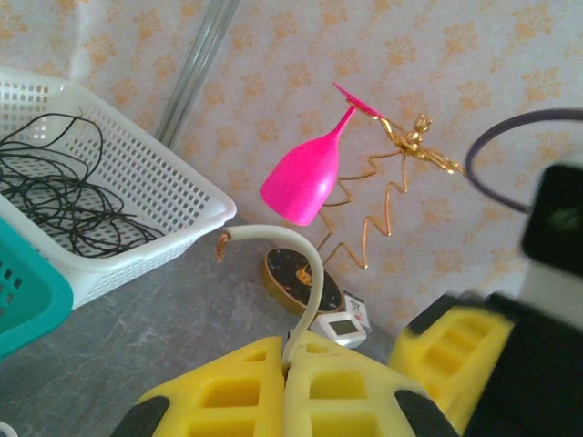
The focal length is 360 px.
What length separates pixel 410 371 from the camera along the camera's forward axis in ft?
0.352

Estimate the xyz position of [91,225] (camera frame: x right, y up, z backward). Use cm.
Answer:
(-25.0, -0.8, -45.6)

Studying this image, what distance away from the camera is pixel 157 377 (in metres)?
0.347

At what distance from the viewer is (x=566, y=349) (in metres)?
0.128

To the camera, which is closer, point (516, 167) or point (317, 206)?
point (317, 206)

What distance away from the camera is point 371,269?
695 mm

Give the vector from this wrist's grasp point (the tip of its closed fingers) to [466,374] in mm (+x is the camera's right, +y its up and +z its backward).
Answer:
(53, -12, -13)

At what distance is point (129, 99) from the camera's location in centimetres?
67.4

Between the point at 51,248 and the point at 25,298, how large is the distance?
0.039 meters

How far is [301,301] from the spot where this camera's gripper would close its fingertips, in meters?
0.463

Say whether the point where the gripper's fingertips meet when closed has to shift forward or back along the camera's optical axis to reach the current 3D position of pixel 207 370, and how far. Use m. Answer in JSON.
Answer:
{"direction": "back", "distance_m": 0.022}

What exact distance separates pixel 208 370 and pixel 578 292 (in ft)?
0.438

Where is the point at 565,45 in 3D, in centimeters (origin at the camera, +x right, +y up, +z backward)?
(40.7, 25.4, -52.0)

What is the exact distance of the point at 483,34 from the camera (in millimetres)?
555

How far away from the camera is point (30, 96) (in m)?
0.495

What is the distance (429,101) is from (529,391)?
0.559 metres

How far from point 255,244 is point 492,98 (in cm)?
46.2

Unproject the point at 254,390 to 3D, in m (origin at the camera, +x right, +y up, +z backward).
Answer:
(-0.006, -0.034, -0.071)

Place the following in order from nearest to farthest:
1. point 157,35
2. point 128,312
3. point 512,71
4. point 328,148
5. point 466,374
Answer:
point 466,374 < point 128,312 < point 328,148 < point 512,71 < point 157,35

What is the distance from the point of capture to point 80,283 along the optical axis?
0.292 meters

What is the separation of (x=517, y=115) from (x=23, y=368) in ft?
2.299

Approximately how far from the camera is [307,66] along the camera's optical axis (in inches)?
26.28

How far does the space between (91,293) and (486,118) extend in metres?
0.611

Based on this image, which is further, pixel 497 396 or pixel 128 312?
pixel 128 312

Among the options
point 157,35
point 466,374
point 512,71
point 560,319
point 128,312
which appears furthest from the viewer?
point 157,35

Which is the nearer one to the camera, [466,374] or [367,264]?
[466,374]

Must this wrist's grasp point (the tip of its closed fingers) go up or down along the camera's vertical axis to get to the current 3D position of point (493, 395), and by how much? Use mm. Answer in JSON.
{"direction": "down", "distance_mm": 36}
